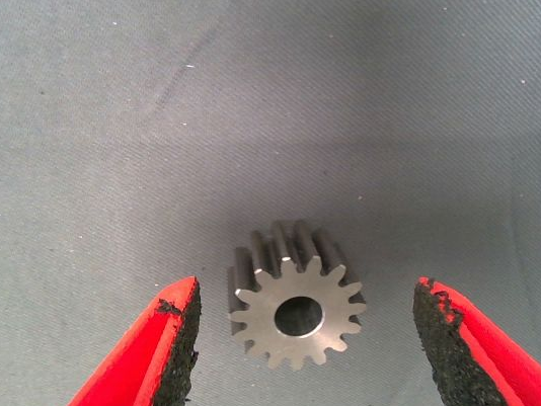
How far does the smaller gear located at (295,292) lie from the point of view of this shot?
About 12.2 centimetres
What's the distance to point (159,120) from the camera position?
About 11.9 centimetres
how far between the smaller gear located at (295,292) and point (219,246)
About 3.3 centimetres
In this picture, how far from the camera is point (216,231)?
About 13.5 centimetres
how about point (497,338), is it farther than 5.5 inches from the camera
Nope
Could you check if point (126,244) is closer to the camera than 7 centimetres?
Nope
